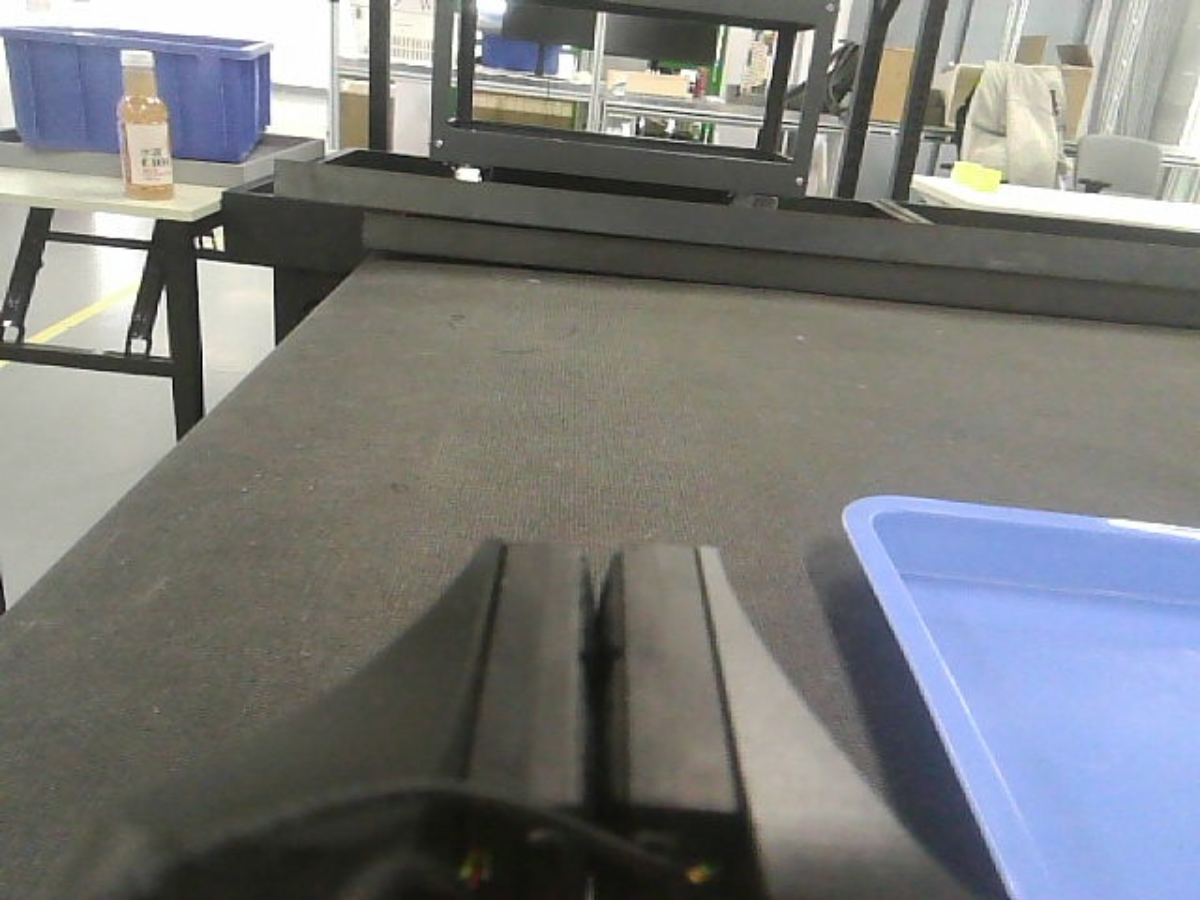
Q: what depth is the brown bottle at (143, 126) at
[centimetres] Use a full sentence.
A: Measured from the camera, the brown bottle at (143, 126) is 115.7 cm away.
Q: What's the overall length of the brown bottle at (143, 126), in centimetres? Use a full sentence.
A: The estimate for the length of the brown bottle at (143, 126) is 18.9 cm.
Q: Pick the farther one: the pale side table at (98, 190) or the black rail at (750, 225). Use a full sentence.
A: Between the pale side table at (98, 190) and the black rail at (750, 225), the greater distance from the camera belongs to the pale side table.
